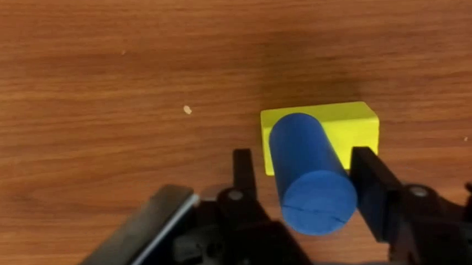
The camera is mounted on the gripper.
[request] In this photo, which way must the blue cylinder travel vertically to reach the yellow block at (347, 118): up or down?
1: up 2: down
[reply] 1
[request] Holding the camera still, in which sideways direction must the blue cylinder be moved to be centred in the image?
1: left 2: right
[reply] 1
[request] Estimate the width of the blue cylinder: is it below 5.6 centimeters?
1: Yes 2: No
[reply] 1
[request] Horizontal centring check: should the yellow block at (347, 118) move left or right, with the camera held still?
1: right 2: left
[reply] 2
